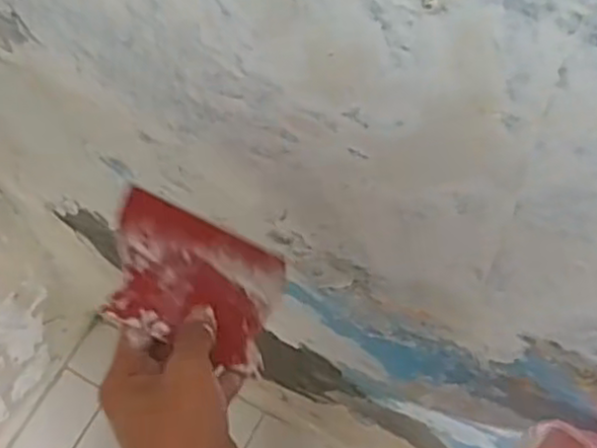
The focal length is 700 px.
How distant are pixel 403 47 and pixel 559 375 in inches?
12.13

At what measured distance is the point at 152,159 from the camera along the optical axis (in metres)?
0.55

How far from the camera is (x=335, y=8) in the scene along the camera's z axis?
0.29 metres

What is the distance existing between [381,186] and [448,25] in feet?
0.47

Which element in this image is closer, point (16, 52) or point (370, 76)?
point (370, 76)

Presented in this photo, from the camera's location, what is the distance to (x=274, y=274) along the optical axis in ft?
1.62

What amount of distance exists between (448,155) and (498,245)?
2.95 inches

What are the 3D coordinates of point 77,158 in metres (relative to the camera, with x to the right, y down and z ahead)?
(-0.202, -0.060, 0.637)

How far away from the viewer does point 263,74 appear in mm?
362

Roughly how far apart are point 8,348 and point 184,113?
0.94m

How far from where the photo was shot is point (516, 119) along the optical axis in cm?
29.8

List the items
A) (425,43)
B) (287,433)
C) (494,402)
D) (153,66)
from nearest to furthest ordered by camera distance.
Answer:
(425,43)
(153,66)
(494,402)
(287,433)

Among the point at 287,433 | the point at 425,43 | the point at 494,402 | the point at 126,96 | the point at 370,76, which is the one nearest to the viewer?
the point at 425,43

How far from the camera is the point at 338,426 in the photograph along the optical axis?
54.59 inches

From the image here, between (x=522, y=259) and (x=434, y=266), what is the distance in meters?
0.08

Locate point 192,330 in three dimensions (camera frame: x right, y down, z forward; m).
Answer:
(-0.062, 0.062, 0.410)

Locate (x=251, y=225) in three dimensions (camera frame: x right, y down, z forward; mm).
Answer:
(-38, 1, 555)

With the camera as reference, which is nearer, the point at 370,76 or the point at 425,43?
the point at 425,43

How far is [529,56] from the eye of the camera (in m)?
0.26

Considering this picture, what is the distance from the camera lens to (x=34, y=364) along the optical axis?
4.286 feet

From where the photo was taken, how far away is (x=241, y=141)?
0.44 m

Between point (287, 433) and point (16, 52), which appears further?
point (287, 433)

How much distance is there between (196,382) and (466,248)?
6.79 inches
